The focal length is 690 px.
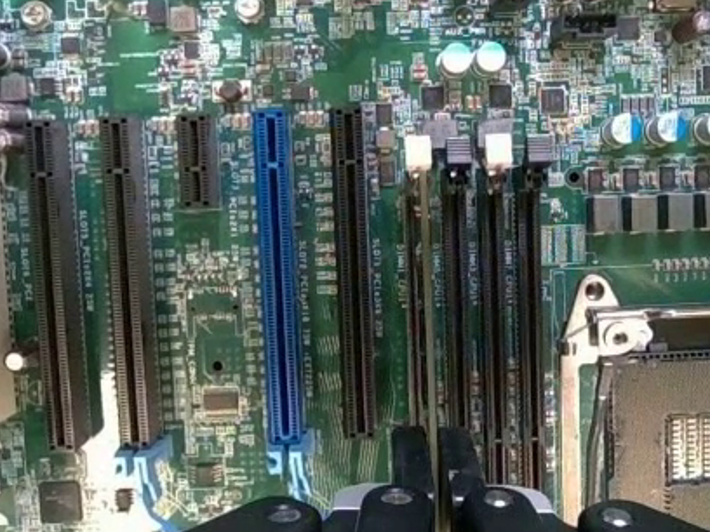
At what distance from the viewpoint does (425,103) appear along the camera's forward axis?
19.0cm

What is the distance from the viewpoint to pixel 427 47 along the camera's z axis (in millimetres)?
190

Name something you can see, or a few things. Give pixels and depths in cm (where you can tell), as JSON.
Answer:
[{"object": "bare processor socket", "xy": [688, 435], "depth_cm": 19.5}, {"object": "white clip", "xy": [420, 153], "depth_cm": 17.4}, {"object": "ram", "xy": [427, 285]}]

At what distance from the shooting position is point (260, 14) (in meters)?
0.189

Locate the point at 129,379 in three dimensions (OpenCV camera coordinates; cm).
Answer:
(-6.1, 3.1, 18.9)

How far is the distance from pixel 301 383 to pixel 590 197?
0.318ft

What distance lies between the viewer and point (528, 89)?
19.0 centimetres

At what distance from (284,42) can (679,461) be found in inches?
6.49

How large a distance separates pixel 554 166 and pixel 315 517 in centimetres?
12.6

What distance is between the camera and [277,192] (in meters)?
0.186

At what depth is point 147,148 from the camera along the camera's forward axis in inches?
7.59

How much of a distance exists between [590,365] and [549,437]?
0.078 feet

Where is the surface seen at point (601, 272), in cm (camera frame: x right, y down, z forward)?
(7.0, 0.2, 19.3)

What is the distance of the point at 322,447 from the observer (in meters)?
0.198

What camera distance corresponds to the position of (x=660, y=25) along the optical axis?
18.8cm
